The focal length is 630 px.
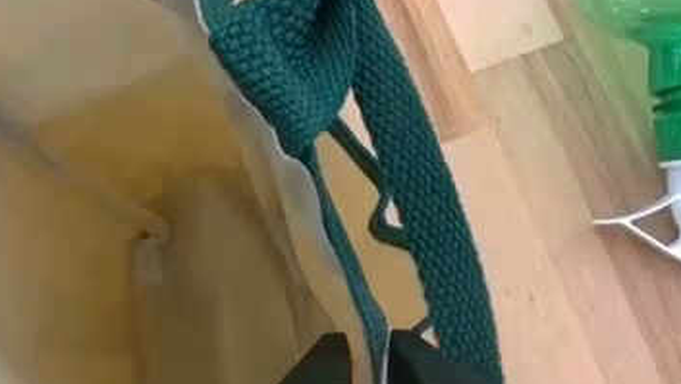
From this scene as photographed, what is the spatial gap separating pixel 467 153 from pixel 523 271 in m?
0.052

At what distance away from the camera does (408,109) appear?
11.8 centimetres

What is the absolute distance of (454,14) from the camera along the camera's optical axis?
28.0cm

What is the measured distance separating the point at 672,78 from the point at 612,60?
0.142ft

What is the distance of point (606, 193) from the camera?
0.244 metres

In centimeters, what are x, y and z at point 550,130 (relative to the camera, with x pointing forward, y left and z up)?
(25.6, -8.3, 2.4)

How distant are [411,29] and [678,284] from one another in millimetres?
147

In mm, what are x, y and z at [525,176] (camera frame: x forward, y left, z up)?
(250, -72, 5)

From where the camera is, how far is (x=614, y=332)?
226 millimetres

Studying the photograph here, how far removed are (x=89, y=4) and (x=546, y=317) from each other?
18.3cm

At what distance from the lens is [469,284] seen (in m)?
0.117

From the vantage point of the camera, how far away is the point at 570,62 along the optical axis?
265 mm

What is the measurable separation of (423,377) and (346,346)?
0.049 ft

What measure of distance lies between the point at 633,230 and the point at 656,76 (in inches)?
2.15

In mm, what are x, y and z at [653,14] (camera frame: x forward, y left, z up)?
(220, -105, 59)

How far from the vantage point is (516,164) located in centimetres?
25.3

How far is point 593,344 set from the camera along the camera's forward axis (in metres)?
0.225

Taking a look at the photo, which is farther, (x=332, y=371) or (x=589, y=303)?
(x=589, y=303)

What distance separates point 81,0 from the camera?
13.0 cm
